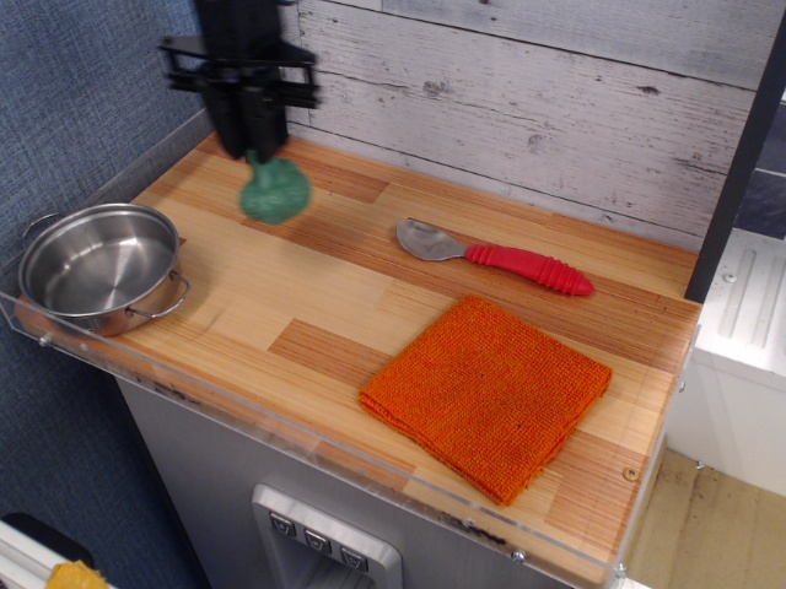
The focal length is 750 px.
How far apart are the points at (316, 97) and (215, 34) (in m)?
0.064
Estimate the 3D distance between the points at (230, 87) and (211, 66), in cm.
1.6
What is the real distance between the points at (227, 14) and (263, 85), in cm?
4.2
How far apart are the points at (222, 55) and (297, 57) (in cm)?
4.3
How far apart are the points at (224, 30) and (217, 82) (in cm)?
3.8
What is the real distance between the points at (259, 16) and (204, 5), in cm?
3.2
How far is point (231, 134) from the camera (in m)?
0.459
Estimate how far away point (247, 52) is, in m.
0.414
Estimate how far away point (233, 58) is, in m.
0.417
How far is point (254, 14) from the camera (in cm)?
41.3
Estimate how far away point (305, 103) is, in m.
0.427
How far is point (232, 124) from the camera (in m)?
0.458
